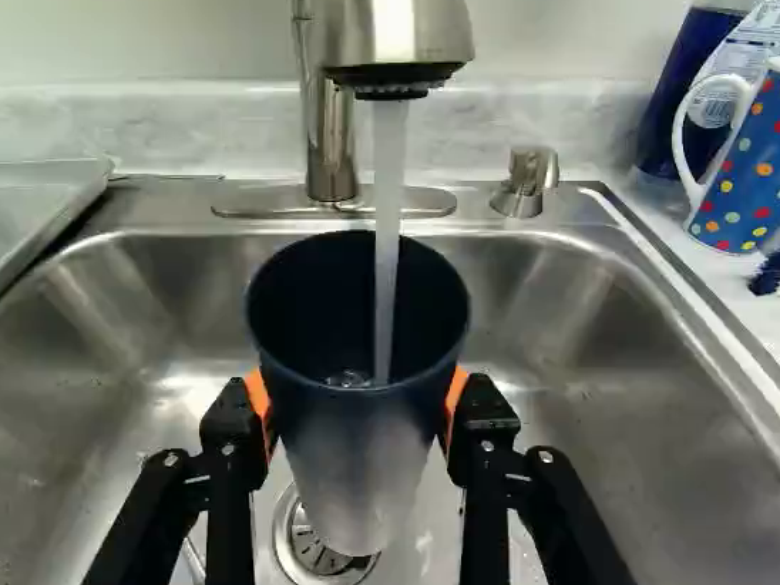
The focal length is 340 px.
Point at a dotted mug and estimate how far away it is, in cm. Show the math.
Position in the image: (745, 214)
Edges: (734, 74), (734, 254)
Size in pixels = 254 - 74 = 180 px
Physical size ≈ 14.9 cm
Distance = focal length · physical size / size in pixels = 340 · 14.9 / 180 = 28.1 cm
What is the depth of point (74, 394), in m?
0.330
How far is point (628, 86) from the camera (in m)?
0.358
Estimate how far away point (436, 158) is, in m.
0.403
